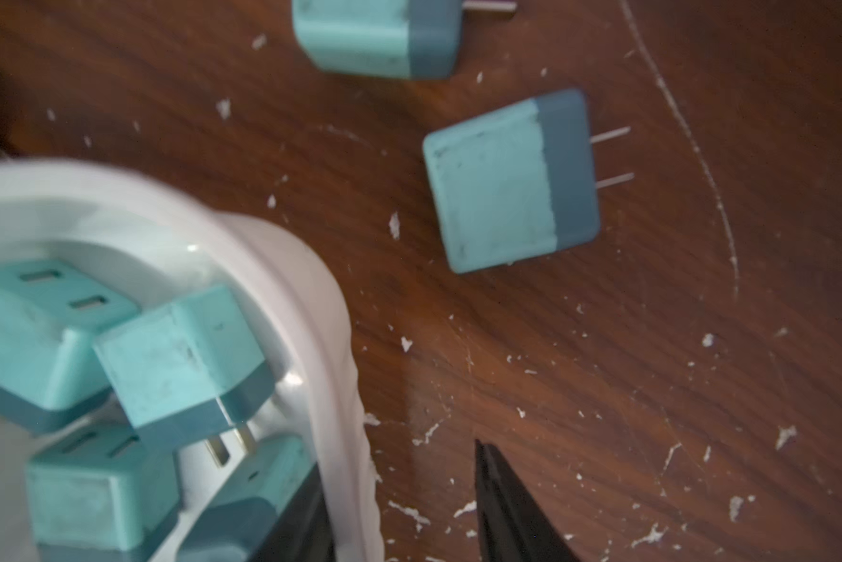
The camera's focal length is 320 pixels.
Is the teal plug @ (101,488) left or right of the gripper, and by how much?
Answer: 4.1 in left
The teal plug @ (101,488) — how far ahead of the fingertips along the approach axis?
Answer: Roughly 0.3 in
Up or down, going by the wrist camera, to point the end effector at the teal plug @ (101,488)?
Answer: Down
